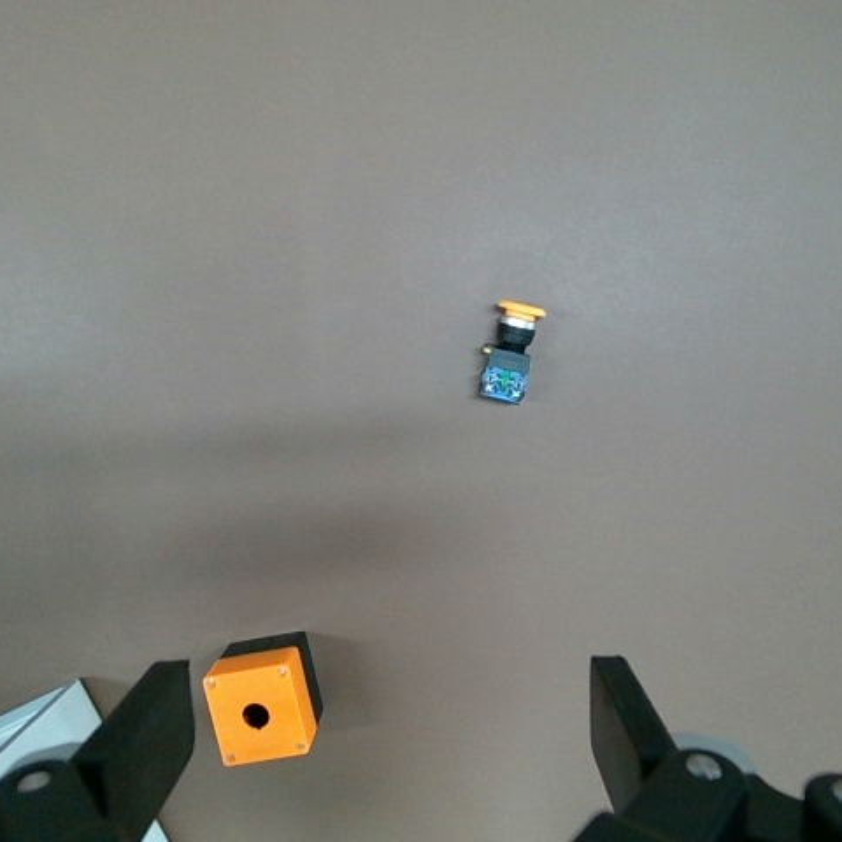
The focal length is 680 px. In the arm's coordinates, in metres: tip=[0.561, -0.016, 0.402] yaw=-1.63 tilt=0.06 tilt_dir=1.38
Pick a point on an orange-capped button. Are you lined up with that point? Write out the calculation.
Orange-capped button: at (511, 349)
Going straight down, the gripper lands at: (447, 442)
Gap right in the picture ≈ 0.051 m
Gap up in the picture ≈ 0.077 m
Picture right, in the arm's axes = (cos(yaw), sin(yaw)) = (cos(-1.63), sin(-1.63)) = (-0.059, -0.998)
Picture up, in the arm's axes = (-sin(yaw), cos(yaw)) = (0.998, -0.059)
Move = gap right · picture right + gap up · picture up = 0.051 · (-0.059, -0.998) + 0.077 · (0.998, -0.059) = (0.074, -0.055) m
Goal = tip + move = (0.561, -0.016) + (0.074, -0.055) = (0.635, -0.071) m
Length of the move = √(0.074² + (-0.055)²) = 0.092 m
Lined up (within 0.02 m)? 0.092 ≥ 0.02, so no
